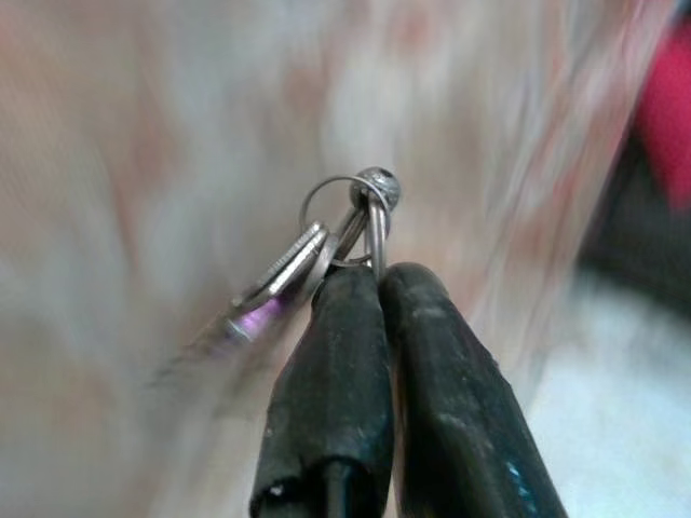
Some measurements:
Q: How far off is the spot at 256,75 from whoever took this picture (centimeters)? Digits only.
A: 10.4
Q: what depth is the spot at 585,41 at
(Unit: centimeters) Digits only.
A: 27.1
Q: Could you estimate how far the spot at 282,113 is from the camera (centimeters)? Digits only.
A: 11.3
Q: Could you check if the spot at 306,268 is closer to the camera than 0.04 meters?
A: nope
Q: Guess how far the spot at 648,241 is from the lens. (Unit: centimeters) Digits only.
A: 70.0
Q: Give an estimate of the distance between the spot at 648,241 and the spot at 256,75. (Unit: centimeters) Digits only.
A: 78.6
